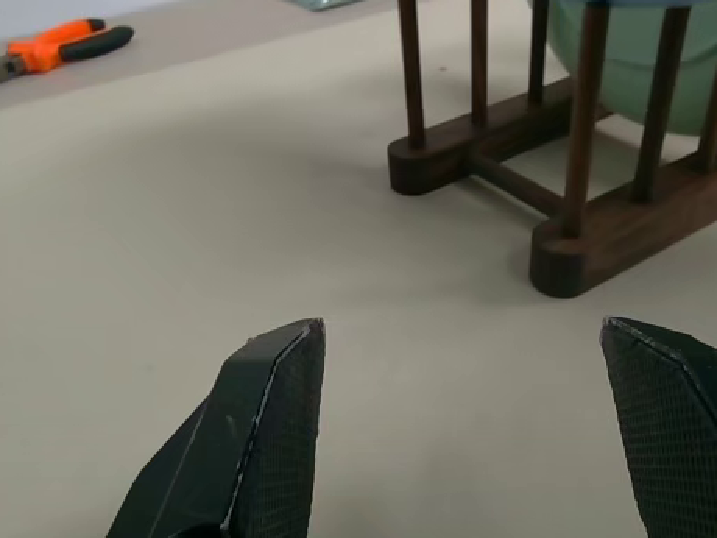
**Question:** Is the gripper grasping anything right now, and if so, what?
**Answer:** Nothing, it's empty

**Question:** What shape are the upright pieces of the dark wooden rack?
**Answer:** Thin, round rods

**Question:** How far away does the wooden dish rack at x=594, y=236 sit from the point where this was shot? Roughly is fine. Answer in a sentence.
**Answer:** The camera is 21 centimetres from the wooden dish rack at x=594, y=236.

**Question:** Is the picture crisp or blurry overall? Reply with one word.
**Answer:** Blurry

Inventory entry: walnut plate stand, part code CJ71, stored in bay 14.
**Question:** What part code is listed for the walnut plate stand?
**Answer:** CJ71

